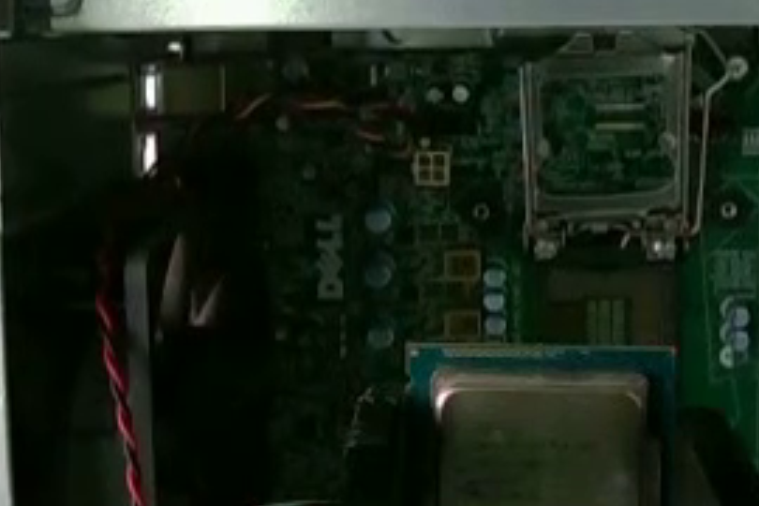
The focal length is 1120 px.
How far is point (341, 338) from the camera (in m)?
0.34
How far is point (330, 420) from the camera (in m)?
0.34
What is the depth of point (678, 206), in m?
0.34
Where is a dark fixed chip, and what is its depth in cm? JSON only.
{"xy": [597, 307], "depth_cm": 33.9}
